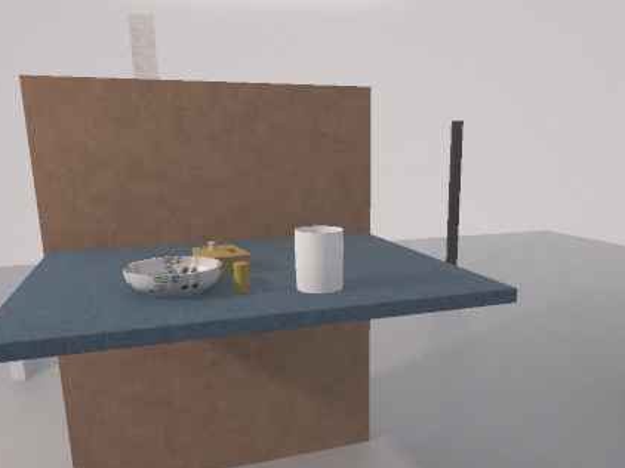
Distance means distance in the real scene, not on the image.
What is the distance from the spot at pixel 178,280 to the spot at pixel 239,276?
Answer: 11.1 centimetres
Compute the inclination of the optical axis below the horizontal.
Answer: 9 degrees
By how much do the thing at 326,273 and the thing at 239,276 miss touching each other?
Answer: 8.9 centimetres
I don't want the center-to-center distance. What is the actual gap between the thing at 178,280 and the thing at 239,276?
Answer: 2.9 centimetres
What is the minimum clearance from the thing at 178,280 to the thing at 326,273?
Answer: 14.2 centimetres
